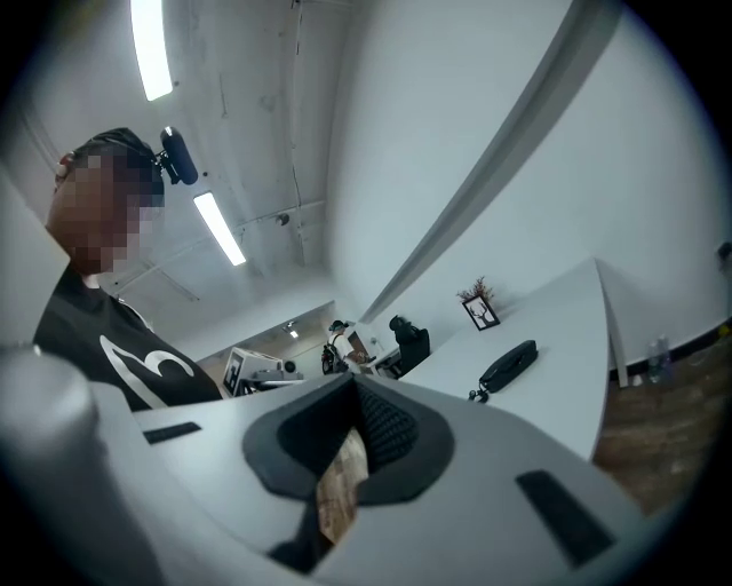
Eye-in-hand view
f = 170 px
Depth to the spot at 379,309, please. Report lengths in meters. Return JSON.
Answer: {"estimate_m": 2.60}
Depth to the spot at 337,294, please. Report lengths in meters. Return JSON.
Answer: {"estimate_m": 3.50}
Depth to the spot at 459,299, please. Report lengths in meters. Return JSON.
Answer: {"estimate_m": 1.27}
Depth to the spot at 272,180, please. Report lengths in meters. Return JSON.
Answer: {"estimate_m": 1.76}
